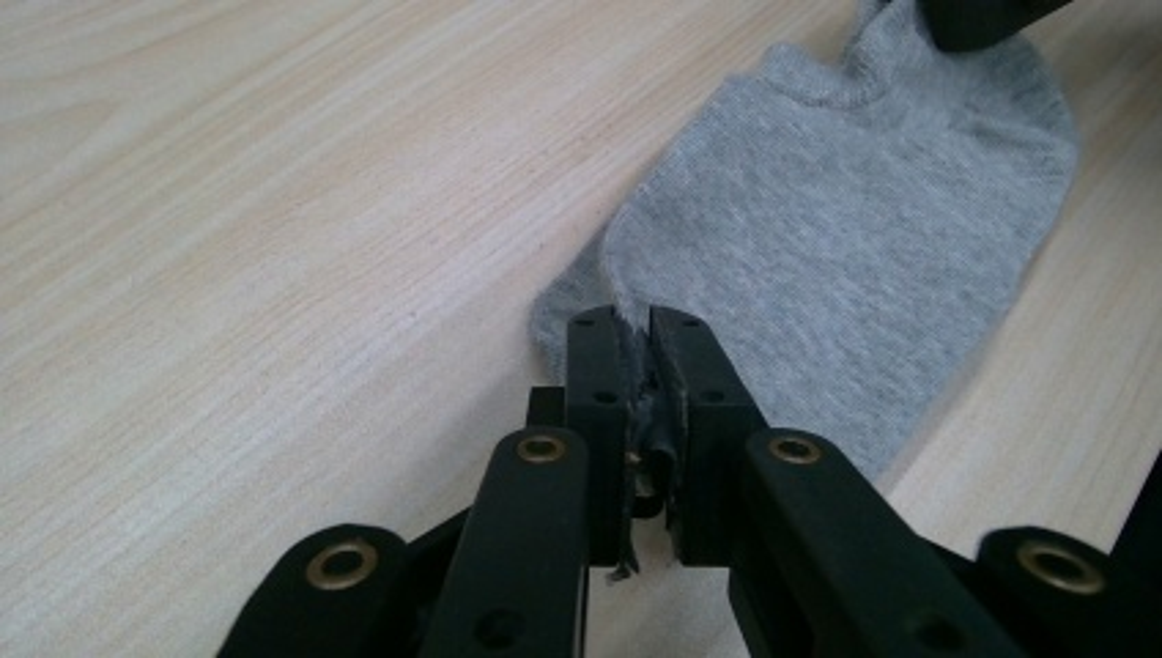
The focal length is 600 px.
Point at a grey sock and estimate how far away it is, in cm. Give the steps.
Location: (834, 223)
Endpoints: (685, 128), (971, 346)
Size in pixels = √((971 − 685)² + (346 − 128)²) = 360 px
True size ≈ 8.0 cm
Depth = focal length × true size ÷ size in pixels = 600 × 8.0 ÷ 360 = 13.3 cm
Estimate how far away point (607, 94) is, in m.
0.166
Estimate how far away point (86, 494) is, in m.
0.112
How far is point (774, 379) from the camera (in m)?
0.111
